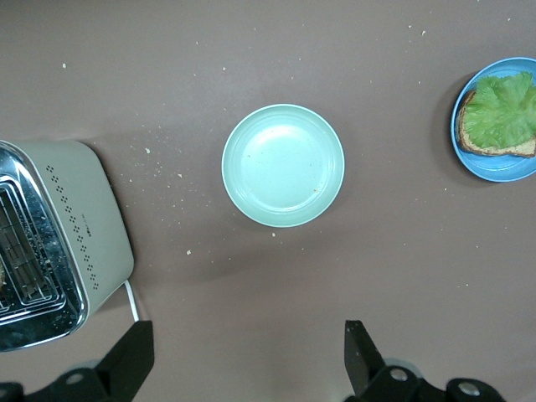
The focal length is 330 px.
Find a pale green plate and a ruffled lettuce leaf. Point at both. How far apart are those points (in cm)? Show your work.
Pale green plate: pixel (282, 166), depth ≈ 54.1 cm
Ruffled lettuce leaf: pixel (502, 114), depth ≈ 51.5 cm
Difference in the image plane ≈ 36.0 cm
Depth difference = 54.1 − 51.5 = 2.6 cm
Total distance = √(difference in the image plane² + depth difference²) = √(36.0² + 2.6²) = 36.1 cm
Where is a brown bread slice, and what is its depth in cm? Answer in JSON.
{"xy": [495, 148], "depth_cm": 53.2}
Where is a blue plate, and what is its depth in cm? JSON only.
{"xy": [497, 172], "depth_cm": 55.3}
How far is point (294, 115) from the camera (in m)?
0.515
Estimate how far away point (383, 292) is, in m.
0.599
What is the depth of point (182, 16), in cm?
49.5
